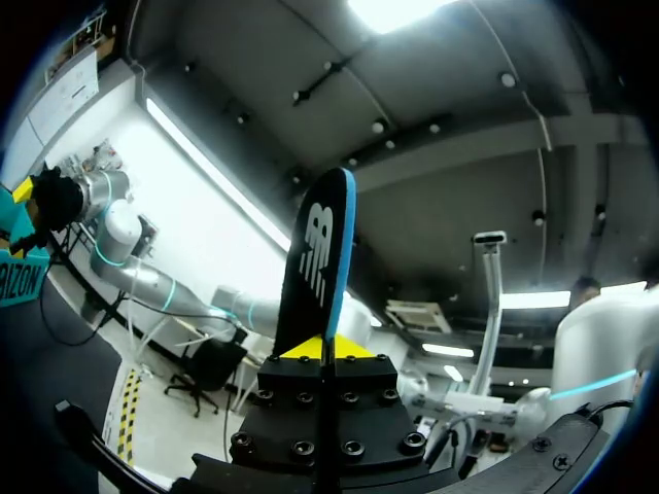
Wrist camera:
- What depth does the camera see the surface at (434, 252) at?
- 2.98 m
- Depth reading at the surface at (217, 384)?
- 1.67 m
- Which one is deeper in the image, the surface at (248, 163) or the surface at (442, 368)?
- the surface at (442, 368)
- How far back from the lens is the surface at (248, 268)?
- 3.02 m
- Find the distance between the surface at (438, 339) and the camera.
- 4.13 m
